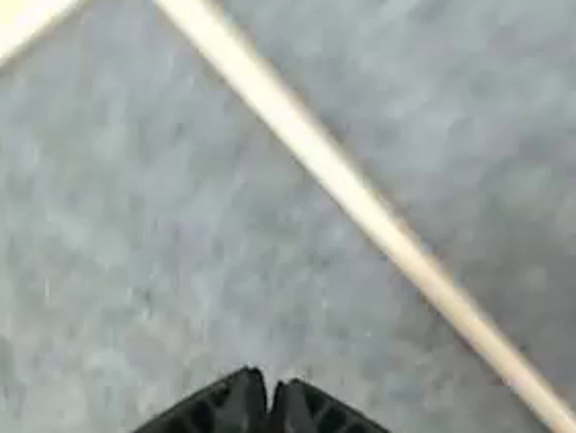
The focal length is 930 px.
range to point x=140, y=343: 21.8 cm
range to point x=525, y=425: 23.7 cm
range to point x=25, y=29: 20.7 cm
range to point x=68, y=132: 21.3 cm
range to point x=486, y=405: 23.5 cm
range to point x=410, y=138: 22.5 cm
